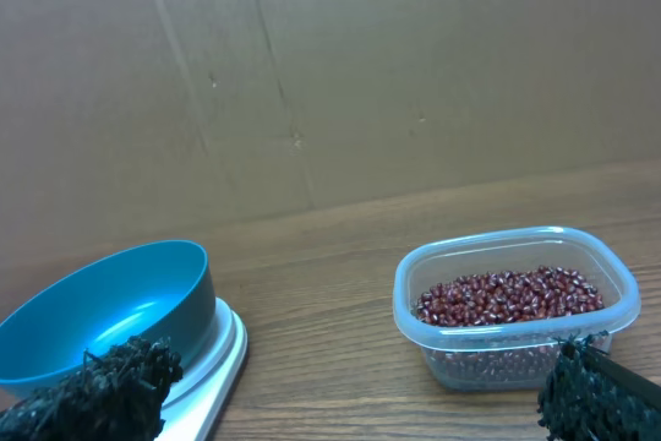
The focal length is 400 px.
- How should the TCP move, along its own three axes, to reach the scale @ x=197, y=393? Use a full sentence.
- In the end effector's frame, the offset from the fingertips to the scale @ x=197, y=393 is 13.2 centimeters left, 18.4 centimeters down and 15.3 centimeters forward.
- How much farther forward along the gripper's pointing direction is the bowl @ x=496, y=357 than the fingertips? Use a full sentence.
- Ignoring sideways offset, the bowl @ x=496, y=357 is ahead of the fingertips along the gripper's axis by 12.1 centimeters.
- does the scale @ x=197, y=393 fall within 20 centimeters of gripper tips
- no
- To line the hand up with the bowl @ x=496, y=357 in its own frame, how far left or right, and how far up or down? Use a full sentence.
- The alignment correction needed for the bowl @ x=496, y=357 in the end effector's frame is 8.3 centimeters right and 11.3 centimeters down.
